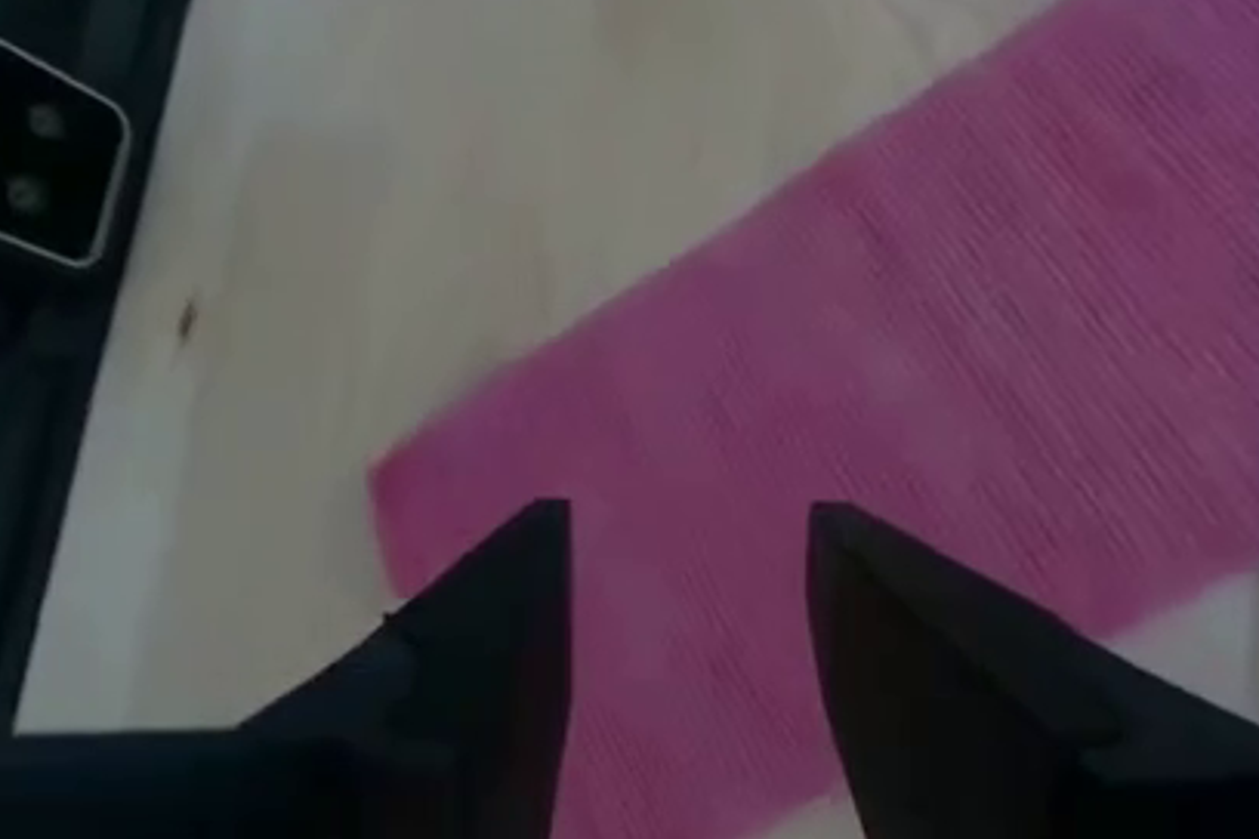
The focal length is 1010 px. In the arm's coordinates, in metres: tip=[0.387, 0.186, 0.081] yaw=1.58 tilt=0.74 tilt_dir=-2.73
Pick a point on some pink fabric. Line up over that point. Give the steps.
Pink fabric: at (1149, 297)
Spot straight below the gripper: (795, 596)
Offset right in the image ≈ 0.063 m
Offset up in the image ≈ 0.048 m
Image right, in the arm's axes = (cos(yaw), sin(yaw)) = (cos(1.58), sin(1.58)) = (-0.009, 1.000)
Image up, in the arm's axes = (-sin(yaw), cos(yaw)) = (-1.000, -0.009)
Move = offset right × image right + offset up × image up = 0.063 × (-0.009, 1.000) + 0.048 × (-1.000, -0.009) = (-0.049, 0.063) m
Goal = tip + move = (0.387, 0.186) + (-0.049, 0.063) = (0.338, 0.249) m
Distance to move = √((-0.049)² + 0.063²) = 0.080 m
Lined up before the move (within 0.02 m)? 0.080 ≥ 0.02, so no
